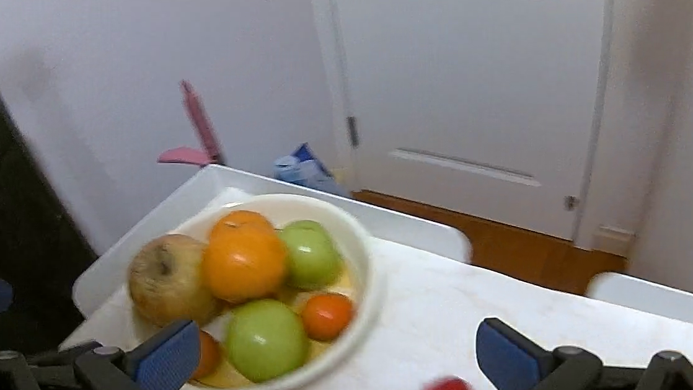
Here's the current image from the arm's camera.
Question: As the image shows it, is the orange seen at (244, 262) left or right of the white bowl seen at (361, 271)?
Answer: Left

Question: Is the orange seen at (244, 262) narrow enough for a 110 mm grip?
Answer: Yes

